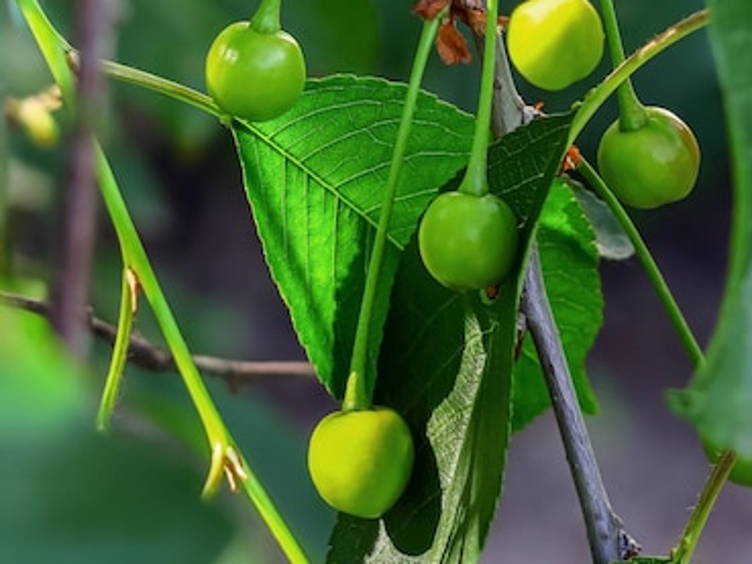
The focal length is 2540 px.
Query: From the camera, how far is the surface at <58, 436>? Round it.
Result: Approx. 19 centimeters
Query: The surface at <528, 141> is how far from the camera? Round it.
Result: Approx. 26 centimeters
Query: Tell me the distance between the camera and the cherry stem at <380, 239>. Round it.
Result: Approx. 26 centimeters
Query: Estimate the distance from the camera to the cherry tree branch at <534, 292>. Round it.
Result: Approx. 28 centimeters
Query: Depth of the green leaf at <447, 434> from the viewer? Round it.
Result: Approx. 27 centimeters
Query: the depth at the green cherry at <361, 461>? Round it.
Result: Approx. 26 centimeters
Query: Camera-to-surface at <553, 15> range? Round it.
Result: Approx. 26 centimeters
